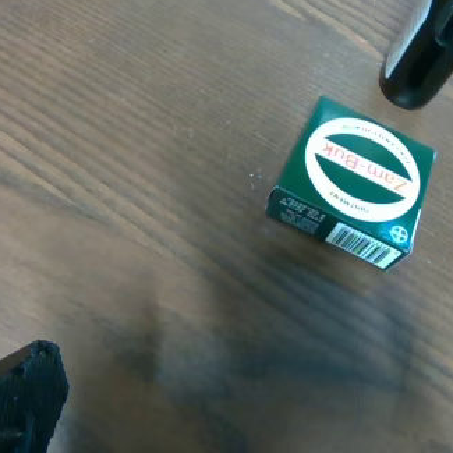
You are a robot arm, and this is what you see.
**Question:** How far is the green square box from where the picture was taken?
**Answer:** 198 mm

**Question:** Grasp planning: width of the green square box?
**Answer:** 63 mm

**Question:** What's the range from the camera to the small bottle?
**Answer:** 223 mm

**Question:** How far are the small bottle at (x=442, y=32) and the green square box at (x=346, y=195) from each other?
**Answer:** 99 mm

